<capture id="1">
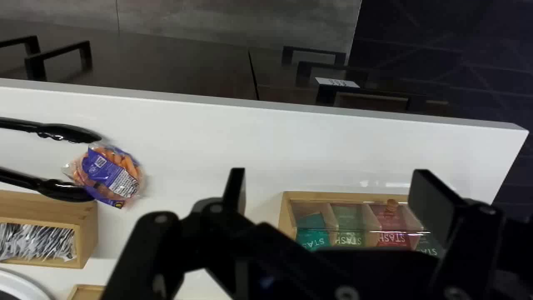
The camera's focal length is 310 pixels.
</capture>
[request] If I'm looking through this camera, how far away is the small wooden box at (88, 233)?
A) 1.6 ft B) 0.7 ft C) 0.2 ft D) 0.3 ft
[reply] A
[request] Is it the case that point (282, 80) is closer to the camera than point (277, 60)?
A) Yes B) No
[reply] A
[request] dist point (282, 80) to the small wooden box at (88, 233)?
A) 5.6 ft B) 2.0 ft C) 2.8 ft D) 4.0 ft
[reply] C
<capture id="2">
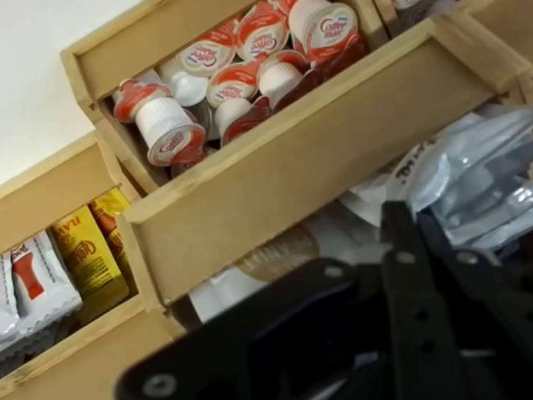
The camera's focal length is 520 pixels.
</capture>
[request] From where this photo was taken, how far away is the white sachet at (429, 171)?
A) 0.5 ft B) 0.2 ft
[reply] A
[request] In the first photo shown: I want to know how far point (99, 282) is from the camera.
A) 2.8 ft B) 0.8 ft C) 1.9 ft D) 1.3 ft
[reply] C
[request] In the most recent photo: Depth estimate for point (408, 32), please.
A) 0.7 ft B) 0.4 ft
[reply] A
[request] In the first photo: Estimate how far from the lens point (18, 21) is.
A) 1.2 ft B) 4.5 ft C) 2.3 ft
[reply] B
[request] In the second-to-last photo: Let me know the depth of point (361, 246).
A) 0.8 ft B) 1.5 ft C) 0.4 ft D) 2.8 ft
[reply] B
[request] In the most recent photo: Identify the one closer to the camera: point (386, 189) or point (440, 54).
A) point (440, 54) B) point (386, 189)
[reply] B
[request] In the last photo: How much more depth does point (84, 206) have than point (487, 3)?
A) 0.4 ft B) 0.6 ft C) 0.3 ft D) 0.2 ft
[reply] A
